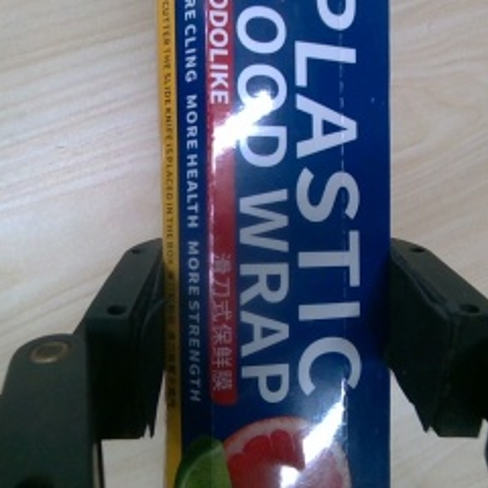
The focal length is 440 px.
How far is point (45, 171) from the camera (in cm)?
18.2
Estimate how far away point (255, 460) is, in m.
0.076
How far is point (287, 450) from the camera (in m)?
0.078
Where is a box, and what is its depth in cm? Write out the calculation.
Pixel: (275, 127)
Opposite edges: (164, 245), (386, 241)
Span in pixels = sqrt((386 - 164)^2 + (245 - 241)^2) = 222 px
True span ≈ 4.4 cm
Distance = focal length * true span / span in pixels = 440 * 4.4 / 222 = 8.7 cm
